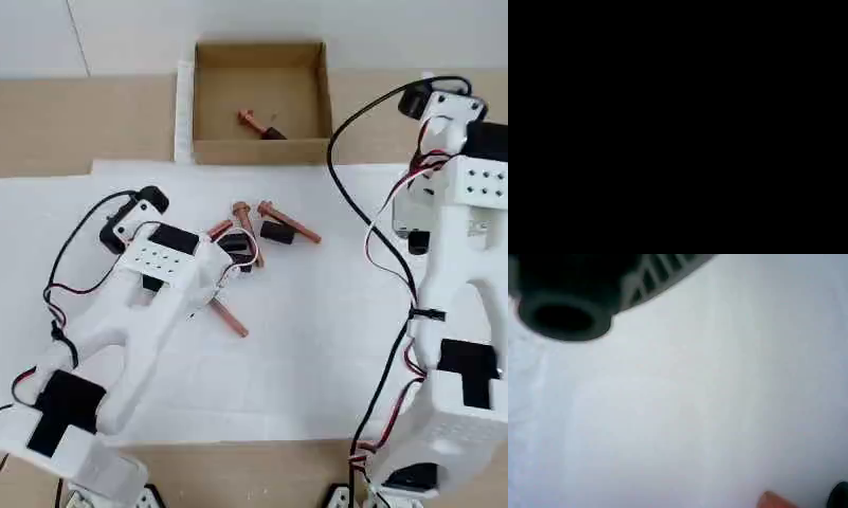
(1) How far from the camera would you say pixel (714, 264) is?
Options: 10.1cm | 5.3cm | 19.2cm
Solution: 19.2cm
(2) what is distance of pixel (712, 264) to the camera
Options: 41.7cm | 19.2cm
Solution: 19.2cm
